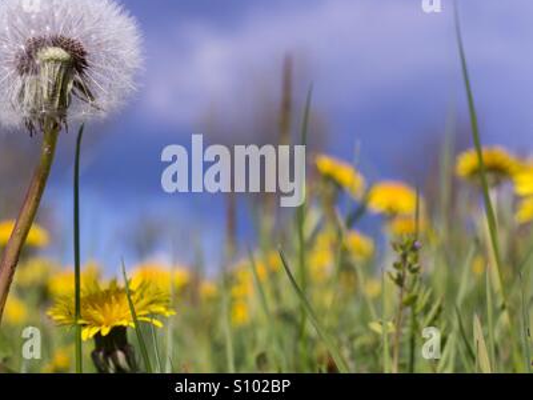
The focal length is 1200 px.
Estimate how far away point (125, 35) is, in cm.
31.7
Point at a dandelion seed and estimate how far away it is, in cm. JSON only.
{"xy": [41, 86], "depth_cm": 29.6}
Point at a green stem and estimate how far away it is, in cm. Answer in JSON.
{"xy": [76, 252], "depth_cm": 30.4}
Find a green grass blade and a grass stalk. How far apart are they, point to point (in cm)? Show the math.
Green grass blade: at (481, 160), depth ~ 35.1 cm
Grass stalk: at (316, 322), depth ~ 32.8 cm
Offset across the image ~ 6.7 cm
Depth offset = 35.1 - 32.8 = 2.3 cm
Distance = sqrt(offset across the image**2 + depth offset**2) = sqrt(6.7**2 + 2.3**2) = 7.1 cm
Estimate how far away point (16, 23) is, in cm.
31.0
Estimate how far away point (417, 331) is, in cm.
41.3
